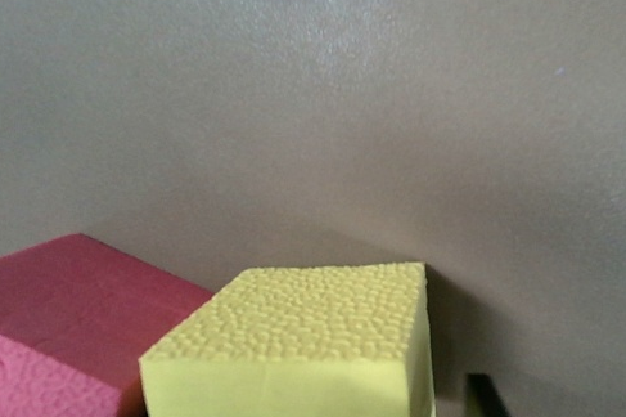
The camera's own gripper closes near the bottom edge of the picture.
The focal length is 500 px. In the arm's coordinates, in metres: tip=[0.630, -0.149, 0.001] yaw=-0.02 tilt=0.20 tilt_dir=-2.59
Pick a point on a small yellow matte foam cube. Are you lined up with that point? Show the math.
Small yellow matte foam cube: at (291, 406)
Going straight down, the gripper lands at: (340, 394)
Offset right in the picture ≈ 0.004 m
Offset up in the picture ≈ 0.035 m, ignoring height (the point only appears below the landing spot because of the viewpoint)
Picture right, in the arm's axes = (cos(yaw), sin(yaw)) = (cos(-0.02), sin(-0.02)) = (1.000, -0.020)
Picture up, in the arm's axes = (-sin(yaw), cos(yaw)) = (0.020, 1.000)
Move = offset right * picture right + offset up * picture up = 0.004 * (1.000, -0.020) + 0.035 * (0.020, 1.000) = (0.005, 0.035) m
Goal = tip + move = (0.630, -0.149) + (0.005, 0.035) = (0.635, -0.114) m
Length of the move = sqrt(0.005^2 + 0.035^2) = 0.035 m
Lined up (within 0.02 m)? 0.035 >= 0.02, so no
